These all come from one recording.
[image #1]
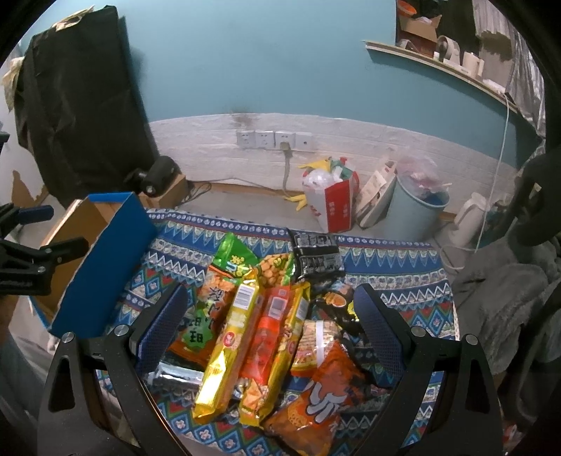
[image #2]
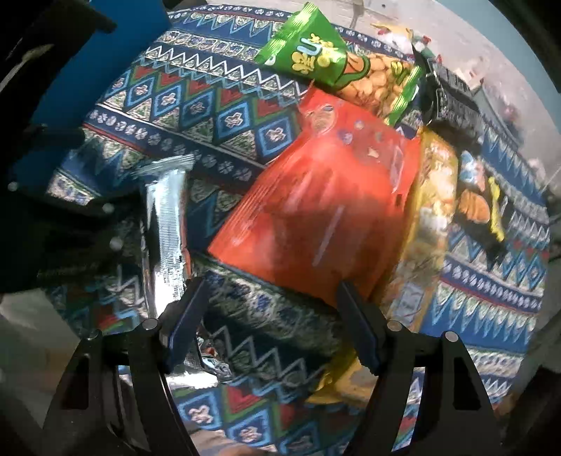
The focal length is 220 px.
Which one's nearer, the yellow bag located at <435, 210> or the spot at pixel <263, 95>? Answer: From the camera's viewpoint, the closer of the yellow bag located at <435, 210> and the spot at pixel <263, 95> is the yellow bag located at <435, 210>.
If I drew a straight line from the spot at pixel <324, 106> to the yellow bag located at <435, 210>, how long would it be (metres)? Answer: Between the spot at pixel <324, 106> and the yellow bag located at <435, 210>, the distance is 0.106 m.
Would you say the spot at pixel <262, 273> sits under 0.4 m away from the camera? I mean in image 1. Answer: Yes.
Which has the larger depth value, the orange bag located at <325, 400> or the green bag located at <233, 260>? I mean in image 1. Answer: Between the orange bag located at <325, 400> and the green bag located at <233, 260>, the greater distance from the camera belongs to the green bag.
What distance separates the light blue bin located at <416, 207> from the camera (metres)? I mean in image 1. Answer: Looking through the camera, the light blue bin located at <416, 207> is about 0.623 m away.
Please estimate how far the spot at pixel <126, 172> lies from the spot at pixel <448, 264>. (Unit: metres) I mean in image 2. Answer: From the spot at pixel <126, 172> to the spot at pixel <448, 264> it is 0.281 m.
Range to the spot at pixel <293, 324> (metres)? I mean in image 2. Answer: The distance from the camera to the spot at pixel <293, 324> is 0.128 m.
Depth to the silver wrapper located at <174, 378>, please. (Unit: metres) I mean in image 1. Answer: From where the picture was taken, the silver wrapper located at <174, 378> is about 0.228 m away.
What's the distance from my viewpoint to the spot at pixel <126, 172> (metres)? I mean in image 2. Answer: Looking through the camera, the spot at pixel <126, 172> is about 0.143 m away.
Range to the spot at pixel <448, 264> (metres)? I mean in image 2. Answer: The depth of the spot at pixel <448, 264> is 0.139 m.
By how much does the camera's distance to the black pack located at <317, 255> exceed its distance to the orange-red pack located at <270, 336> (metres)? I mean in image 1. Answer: Depth-wise, the black pack located at <317, 255> exceeds the orange-red pack located at <270, 336> by 0.074 m.
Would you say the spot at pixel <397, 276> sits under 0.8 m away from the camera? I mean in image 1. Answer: Yes.
